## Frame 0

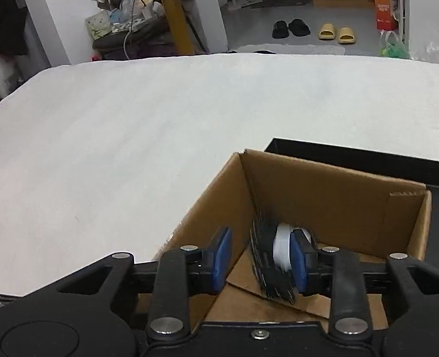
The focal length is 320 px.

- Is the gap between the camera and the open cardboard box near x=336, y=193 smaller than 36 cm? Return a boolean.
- True
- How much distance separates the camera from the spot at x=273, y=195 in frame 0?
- 23.5 cm.
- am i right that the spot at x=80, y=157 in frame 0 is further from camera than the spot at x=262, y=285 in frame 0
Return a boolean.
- True
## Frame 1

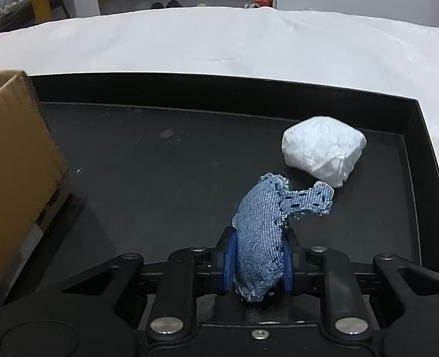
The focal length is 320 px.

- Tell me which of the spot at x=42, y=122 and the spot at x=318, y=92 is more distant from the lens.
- The spot at x=318, y=92.
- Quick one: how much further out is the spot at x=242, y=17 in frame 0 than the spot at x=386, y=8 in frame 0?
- 86.1 cm.
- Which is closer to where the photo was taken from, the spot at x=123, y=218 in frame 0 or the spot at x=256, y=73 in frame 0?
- The spot at x=123, y=218 in frame 0.
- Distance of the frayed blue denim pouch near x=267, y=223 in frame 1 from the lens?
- 12.6 cm.
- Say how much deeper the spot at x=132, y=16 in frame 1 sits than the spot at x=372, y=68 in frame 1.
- 20.1 cm.
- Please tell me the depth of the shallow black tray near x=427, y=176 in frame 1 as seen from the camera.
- 14.6 cm.
